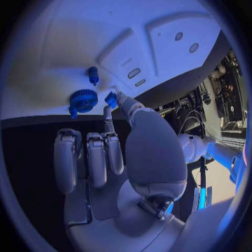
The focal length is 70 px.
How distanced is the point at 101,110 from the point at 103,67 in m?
0.166

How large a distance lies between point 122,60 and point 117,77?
3.0 cm

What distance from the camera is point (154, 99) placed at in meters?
0.309

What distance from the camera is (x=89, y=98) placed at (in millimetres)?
125

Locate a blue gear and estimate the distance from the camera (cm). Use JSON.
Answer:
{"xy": [83, 99], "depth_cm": 11.8}

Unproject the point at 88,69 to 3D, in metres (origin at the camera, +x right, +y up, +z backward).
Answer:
(-0.052, 0.064, -0.081)

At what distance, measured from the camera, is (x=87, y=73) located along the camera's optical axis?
0.285ft

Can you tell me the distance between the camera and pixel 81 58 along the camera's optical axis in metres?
0.061

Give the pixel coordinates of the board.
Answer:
(62,48)

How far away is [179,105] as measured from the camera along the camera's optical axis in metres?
0.997

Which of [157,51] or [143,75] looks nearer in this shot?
[157,51]

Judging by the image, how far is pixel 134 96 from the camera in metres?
0.217

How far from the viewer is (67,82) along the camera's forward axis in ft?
0.262

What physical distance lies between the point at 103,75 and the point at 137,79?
0.226 feet

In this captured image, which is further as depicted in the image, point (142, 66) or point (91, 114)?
point (91, 114)

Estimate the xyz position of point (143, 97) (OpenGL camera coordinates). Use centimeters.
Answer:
(7.4, 8.6, -26.1)

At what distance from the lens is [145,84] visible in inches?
6.53

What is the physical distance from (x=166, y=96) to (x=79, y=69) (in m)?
0.373

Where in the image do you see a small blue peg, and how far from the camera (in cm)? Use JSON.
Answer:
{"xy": [93, 75], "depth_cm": 8.0}

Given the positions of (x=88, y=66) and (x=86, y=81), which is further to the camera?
(x=86, y=81)
